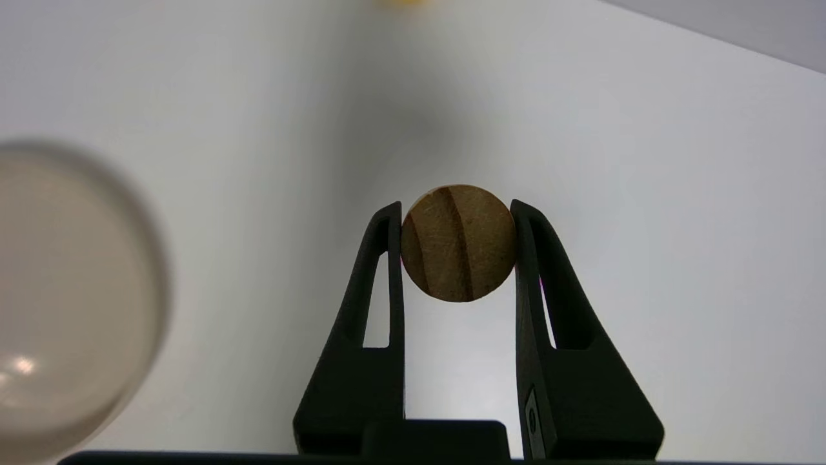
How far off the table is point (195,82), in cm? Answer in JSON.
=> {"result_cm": 0.0}
